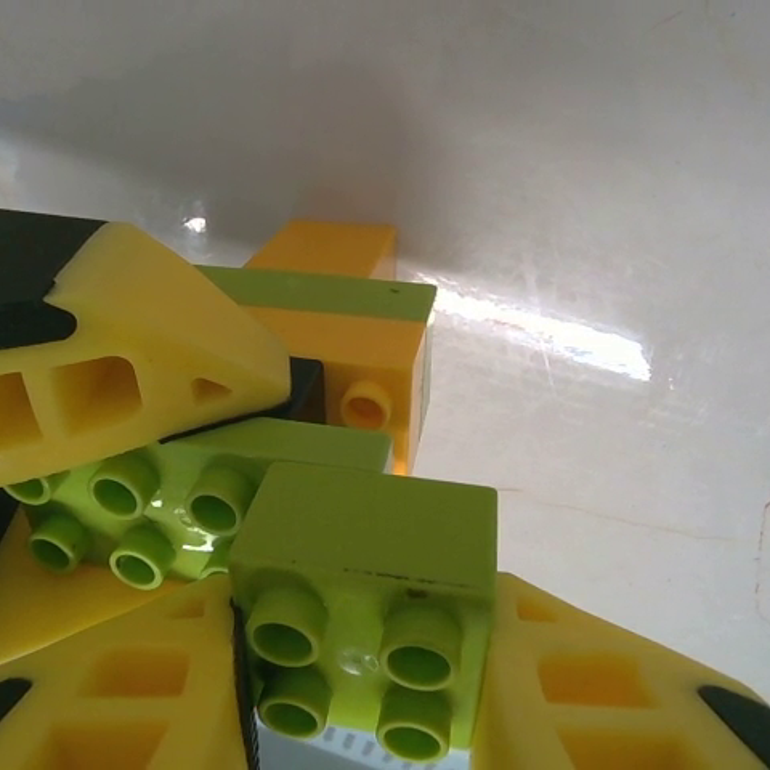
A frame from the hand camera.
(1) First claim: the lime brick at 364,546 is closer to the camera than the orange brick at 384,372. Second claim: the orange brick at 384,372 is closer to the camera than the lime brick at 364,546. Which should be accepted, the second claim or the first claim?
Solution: The first claim
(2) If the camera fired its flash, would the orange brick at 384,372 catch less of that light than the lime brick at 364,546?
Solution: Yes
